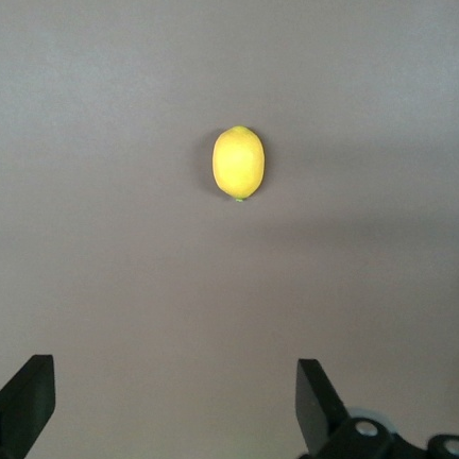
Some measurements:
the lemon side relative to gripper (left/right): right
tool tip to the lemon along axis: 32 centimetres
Cam-frame end effector up/down to face the lemon: up
